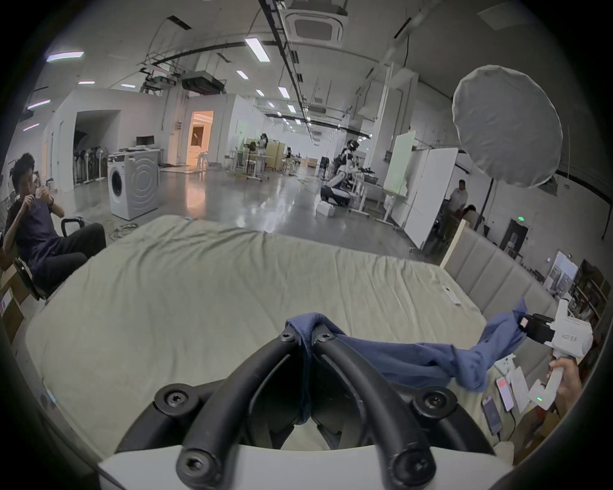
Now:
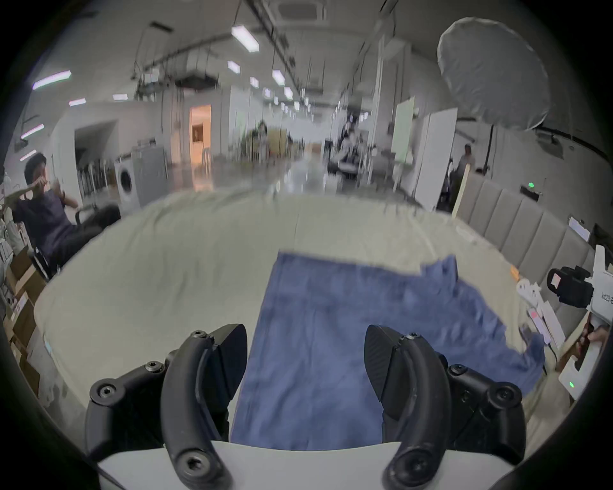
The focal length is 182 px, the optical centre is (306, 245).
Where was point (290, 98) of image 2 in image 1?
[293, 113]
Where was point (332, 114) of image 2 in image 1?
[331, 133]
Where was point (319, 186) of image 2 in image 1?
[310, 207]
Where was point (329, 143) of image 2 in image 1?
[326, 161]
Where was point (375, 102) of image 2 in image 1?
[376, 129]
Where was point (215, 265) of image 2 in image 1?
[203, 339]
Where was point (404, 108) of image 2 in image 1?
[404, 139]
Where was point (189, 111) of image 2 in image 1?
[191, 113]
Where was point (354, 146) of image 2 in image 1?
[350, 173]
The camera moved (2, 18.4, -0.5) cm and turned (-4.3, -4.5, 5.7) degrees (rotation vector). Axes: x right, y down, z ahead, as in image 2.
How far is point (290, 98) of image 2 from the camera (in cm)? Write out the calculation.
In image 1: (293, 113)
Lens distortion: too large to triangulate
Estimated depth: about 538.5 cm
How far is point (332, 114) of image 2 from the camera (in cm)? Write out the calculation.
In image 1: (331, 133)
Lens distortion: too large to triangulate
Estimated depth: about 569.5 cm
